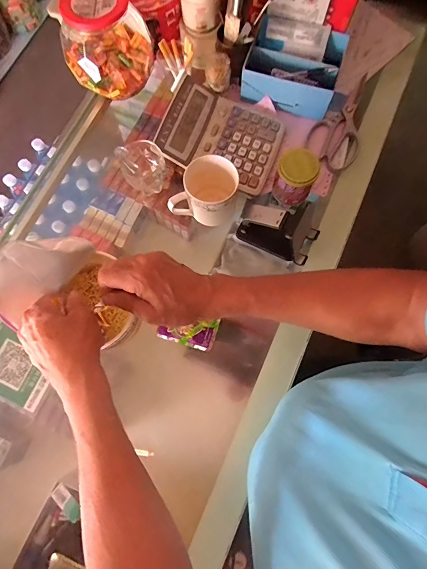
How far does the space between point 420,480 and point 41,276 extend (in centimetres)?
40.8

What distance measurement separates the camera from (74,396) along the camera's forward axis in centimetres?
33.0

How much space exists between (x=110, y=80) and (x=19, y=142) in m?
1.17

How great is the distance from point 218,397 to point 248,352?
11.5 centimetres

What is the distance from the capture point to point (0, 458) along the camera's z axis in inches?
25.01

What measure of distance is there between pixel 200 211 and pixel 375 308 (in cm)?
28.9

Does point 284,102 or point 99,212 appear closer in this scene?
point 284,102

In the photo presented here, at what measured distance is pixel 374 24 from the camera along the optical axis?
60.0cm

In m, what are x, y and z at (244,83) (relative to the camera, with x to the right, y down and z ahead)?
(0.054, -0.349, 0.595)

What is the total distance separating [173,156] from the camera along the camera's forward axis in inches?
22.28

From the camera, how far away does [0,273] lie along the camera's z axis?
0.39 meters

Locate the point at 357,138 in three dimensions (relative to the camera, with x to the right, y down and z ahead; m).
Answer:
(0.254, -0.256, 0.602)

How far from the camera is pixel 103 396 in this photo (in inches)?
13.25

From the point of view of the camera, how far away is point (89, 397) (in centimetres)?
33.0

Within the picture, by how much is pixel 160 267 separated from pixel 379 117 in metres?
0.47

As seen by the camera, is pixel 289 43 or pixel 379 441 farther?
pixel 289 43

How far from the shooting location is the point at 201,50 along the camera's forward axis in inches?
23.95

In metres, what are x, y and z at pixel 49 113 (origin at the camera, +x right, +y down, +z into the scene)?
(-0.736, -0.766, 1.535)

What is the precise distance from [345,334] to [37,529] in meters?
0.71

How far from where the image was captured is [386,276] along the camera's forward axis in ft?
1.24

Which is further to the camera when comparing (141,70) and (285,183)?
(141,70)

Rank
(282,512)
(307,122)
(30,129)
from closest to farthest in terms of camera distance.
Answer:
1. (282,512)
2. (307,122)
3. (30,129)

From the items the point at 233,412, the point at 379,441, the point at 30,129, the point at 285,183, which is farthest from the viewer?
the point at 30,129
